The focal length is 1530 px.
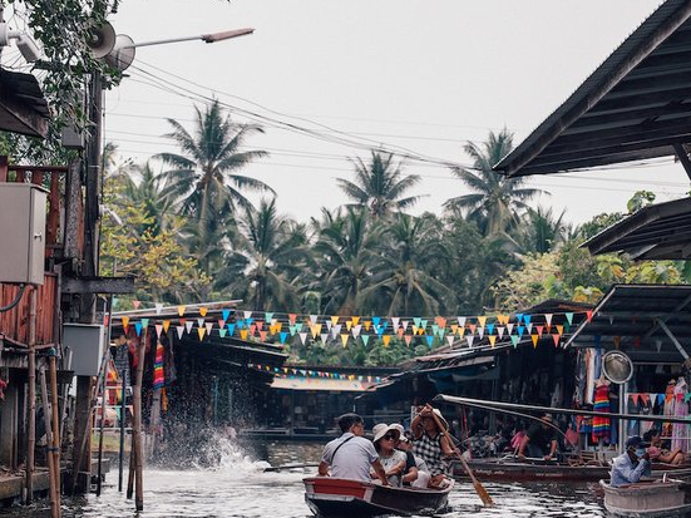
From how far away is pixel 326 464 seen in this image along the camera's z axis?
21.8 metres

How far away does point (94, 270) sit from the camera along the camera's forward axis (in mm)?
24907

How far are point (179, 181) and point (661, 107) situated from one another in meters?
51.8

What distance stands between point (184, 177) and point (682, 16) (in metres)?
55.9

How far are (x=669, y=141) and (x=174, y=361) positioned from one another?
25.6 meters

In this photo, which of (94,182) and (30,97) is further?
(94,182)

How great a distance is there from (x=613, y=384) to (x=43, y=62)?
19.6 meters

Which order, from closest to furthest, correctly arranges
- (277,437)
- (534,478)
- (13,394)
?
(13,394), (534,478), (277,437)

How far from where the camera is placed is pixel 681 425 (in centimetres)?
3406

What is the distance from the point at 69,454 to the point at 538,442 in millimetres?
16259

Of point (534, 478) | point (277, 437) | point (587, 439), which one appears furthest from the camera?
point (277, 437)

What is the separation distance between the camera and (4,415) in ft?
76.9

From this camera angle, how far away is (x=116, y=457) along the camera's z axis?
41.8 meters

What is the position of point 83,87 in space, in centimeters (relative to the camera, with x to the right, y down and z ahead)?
(-395, -259, 2324)

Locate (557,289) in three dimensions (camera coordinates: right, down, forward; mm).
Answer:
(7499, 1065, 54084)

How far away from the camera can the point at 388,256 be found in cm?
6954

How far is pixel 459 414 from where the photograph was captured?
48914 millimetres

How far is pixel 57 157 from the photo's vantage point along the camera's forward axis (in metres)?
29.2

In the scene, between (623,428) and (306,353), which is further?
(306,353)

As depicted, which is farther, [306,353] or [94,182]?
[306,353]

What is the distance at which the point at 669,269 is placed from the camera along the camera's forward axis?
1900 inches

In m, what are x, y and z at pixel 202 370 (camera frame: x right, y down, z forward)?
(-4.52, 3.53, 48.67)

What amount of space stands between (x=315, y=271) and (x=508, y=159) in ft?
160
